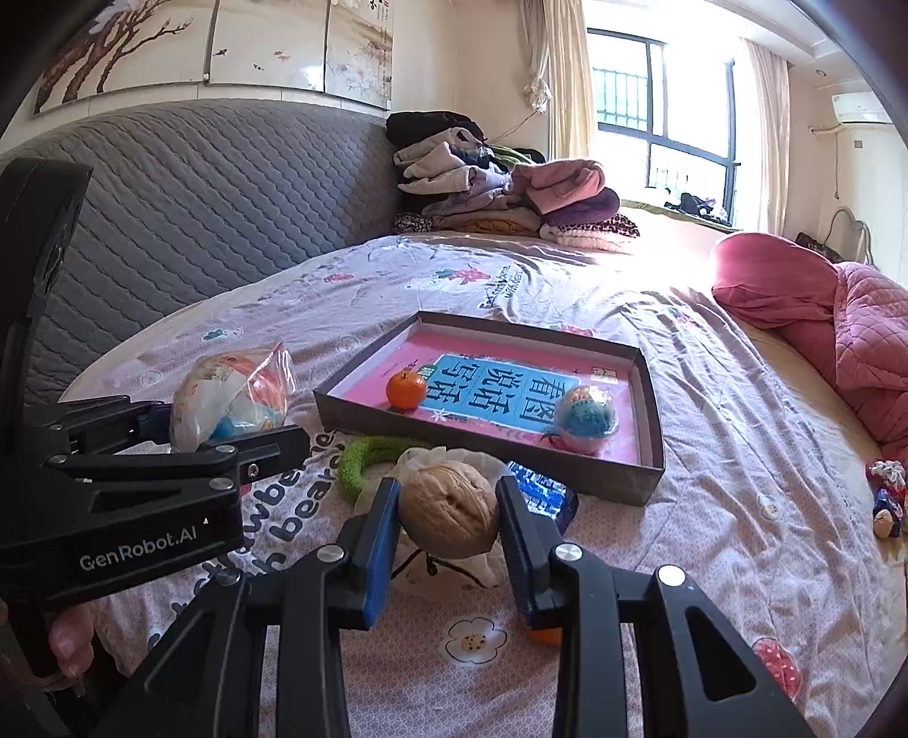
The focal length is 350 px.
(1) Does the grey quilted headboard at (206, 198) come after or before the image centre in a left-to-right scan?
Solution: before
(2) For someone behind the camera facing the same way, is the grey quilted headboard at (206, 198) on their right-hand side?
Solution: no
